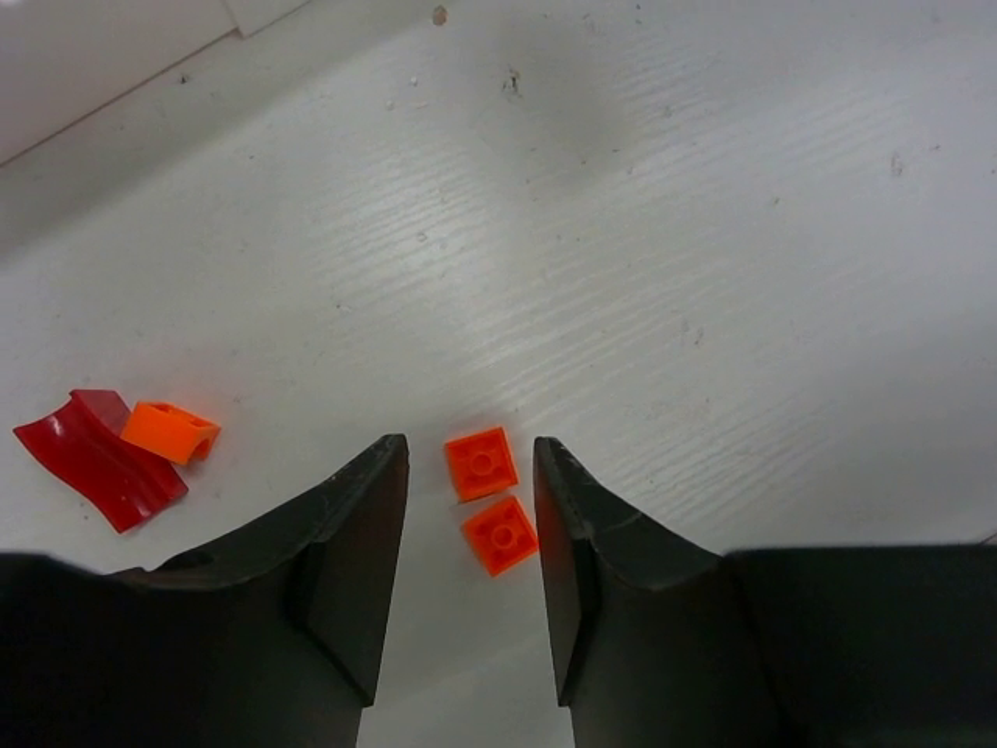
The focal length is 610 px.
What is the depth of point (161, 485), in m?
0.146
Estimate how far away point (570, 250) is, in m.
0.170
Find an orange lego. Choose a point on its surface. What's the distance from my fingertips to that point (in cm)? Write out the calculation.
Where the fingertips would meet: pixel (478, 449), depth ≈ 14.9 cm
Orange lego: pixel (164, 429), depth ≈ 14.1 cm
Ahead = object depth − fingertip depth = 14.1 − 14.9 = -0.8 cm
Right of the fingertips ≈ -7.3 cm
Down from the fingertips ≈ -0.5 cm
Total distance = √(ahead² + right² + down²) = √((-0.8)² + (-7.3)² + (-0.5)²) = 7.4 cm
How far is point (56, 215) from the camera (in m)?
0.152
